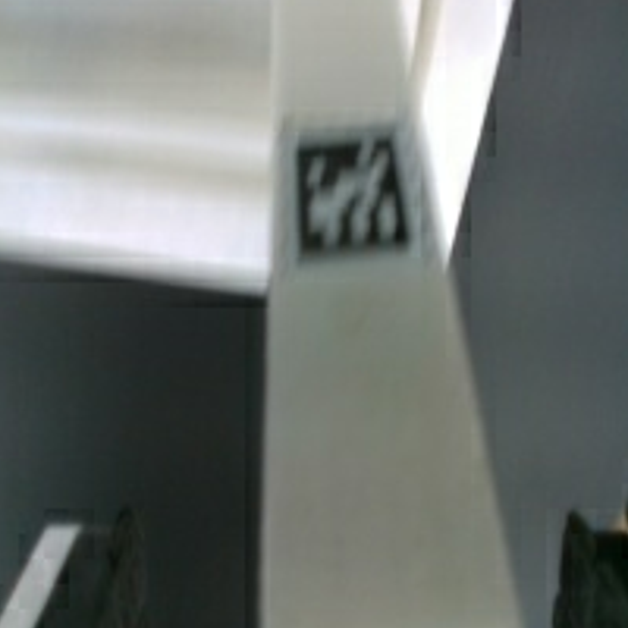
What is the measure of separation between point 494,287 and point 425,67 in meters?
0.10

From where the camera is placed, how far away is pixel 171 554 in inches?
12.42

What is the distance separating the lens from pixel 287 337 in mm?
93

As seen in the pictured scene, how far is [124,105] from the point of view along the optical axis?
0.17m

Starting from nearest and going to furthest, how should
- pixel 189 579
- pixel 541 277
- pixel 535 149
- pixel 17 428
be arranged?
pixel 535 149 → pixel 541 277 → pixel 17 428 → pixel 189 579

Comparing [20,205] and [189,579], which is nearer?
[20,205]

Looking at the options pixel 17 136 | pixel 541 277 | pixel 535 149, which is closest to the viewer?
pixel 17 136

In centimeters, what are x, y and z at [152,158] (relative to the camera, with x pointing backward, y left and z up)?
(-17.2, 5.6, 3.0)

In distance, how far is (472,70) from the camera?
154mm

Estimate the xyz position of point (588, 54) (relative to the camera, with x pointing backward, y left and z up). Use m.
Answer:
(-0.181, -0.101, 0.054)

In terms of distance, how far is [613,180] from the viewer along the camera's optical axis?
0.672 ft

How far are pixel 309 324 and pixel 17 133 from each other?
0.412ft

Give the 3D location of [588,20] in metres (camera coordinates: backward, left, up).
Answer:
(-0.175, -0.098, 0.059)

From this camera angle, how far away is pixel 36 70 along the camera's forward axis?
0.17 metres

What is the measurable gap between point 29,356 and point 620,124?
10.48 inches

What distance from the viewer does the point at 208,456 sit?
276 millimetres

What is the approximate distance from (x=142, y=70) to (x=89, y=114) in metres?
0.02

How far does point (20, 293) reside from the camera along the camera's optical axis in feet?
0.73

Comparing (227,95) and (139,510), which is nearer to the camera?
(227,95)

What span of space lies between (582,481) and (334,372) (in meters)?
0.27

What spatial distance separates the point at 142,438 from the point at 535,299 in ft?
0.67

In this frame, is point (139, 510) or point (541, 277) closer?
point (541, 277)

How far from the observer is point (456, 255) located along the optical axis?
22.0 centimetres
